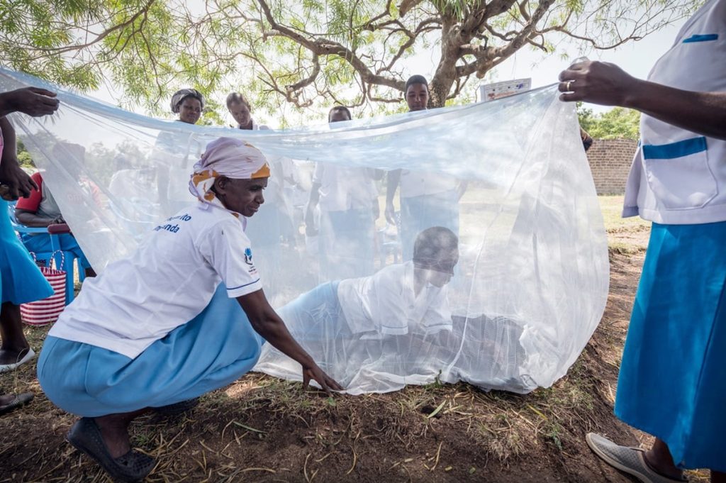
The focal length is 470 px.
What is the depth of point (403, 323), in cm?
158.1
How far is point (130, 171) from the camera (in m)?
1.687
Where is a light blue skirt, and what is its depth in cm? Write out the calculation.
Position in the image: (153, 367)
Endpoints: (44, 391), (262, 339)
Size in pixels = √((262 - 44)² + (391 - 339)²) = 224 px
Physical size ≈ 56.9 cm
Distance from the camera = focal length × physical size / size in pixels = 470 × 56.9 / 224 = 119.4 cm
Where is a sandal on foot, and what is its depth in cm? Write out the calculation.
Position in the image: (103, 457)
Endpoints: (70, 428), (144, 476)
Size in pixels = √((144 - 70)² + (476 - 428)²) = 88 px
Physical size ≈ 22.6 cm
Distance from the camera = focal length × physical size / size in pixels = 470 × 22.6 / 88 = 120.7 cm
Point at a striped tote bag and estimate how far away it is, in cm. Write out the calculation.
Position in the image: (49, 303)
Endpoints: (35, 325), (62, 252)
Size in pixels = √((62 - 35)² + (325 - 252)²) = 78 px
Physical size ≈ 38.6 cm
Distance from the camera = focal length × physical size / size in pixels = 470 × 38.6 / 78 = 232.6 cm
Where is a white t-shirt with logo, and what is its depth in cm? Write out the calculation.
Position in the image: (162, 281)
Endpoints: (64, 338), (243, 232)
Size in pixels = √((243 - 64)² + (338 - 232)²) = 208 px
Physical size ≈ 52.5 cm
Distance from the camera = focal length × physical size / size in pixels = 470 × 52.5 / 208 = 118.6 cm
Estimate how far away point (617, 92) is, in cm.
92.7
